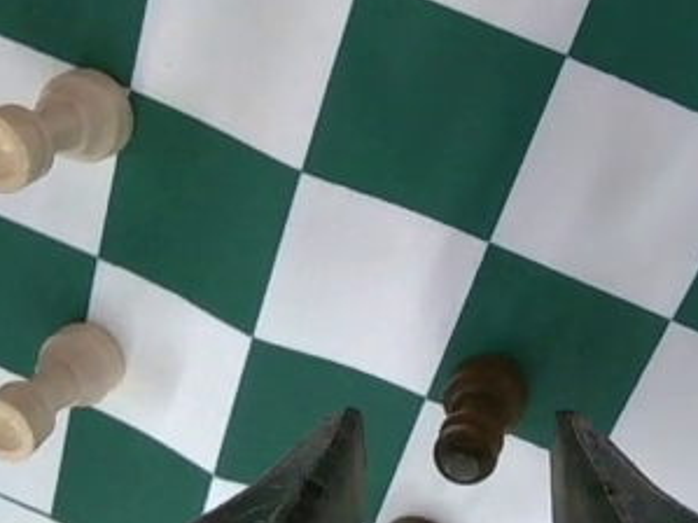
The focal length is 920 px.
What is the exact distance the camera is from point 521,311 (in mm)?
173

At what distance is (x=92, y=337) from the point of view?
0.660 ft

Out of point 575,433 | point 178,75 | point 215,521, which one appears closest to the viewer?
point 215,521

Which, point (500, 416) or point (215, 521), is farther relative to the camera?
point (500, 416)

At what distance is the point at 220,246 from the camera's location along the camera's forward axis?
0.609 ft

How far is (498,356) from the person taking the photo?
177 mm

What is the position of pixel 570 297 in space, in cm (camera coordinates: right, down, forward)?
(4.2, 0.7, 16.9)

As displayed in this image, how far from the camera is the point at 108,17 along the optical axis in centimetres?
17.6

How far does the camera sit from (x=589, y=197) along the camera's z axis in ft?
0.526

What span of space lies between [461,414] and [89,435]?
0.094 m

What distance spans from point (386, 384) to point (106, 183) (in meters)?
0.068

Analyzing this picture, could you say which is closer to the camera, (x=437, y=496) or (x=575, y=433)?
(x=575, y=433)

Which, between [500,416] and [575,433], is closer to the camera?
[575,433]

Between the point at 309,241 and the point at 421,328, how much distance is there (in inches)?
1.08

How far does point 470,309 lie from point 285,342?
0.039m

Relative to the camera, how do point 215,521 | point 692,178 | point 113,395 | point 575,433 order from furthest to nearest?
point 113,395
point 692,178
point 575,433
point 215,521

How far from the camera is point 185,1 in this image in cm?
17.0

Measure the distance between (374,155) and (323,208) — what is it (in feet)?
0.049

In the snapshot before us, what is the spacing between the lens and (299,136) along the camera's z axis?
0.172 metres

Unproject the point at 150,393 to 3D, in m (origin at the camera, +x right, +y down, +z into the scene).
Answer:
(-0.042, 0.029, 0.205)

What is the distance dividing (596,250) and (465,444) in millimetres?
43

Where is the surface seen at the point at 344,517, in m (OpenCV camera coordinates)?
(-0.001, 0.034, 0.120)

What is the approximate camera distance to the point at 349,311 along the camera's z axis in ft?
0.600
